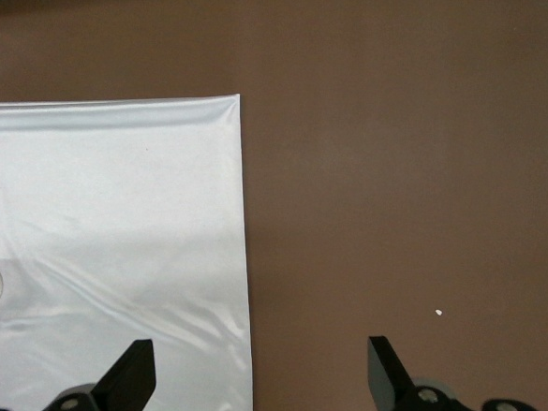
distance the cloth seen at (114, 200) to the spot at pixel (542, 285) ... 68.6 centimeters.
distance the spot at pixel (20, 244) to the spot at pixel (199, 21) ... 45.6 centimeters.
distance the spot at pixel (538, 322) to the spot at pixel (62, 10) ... 88.9 centimeters.
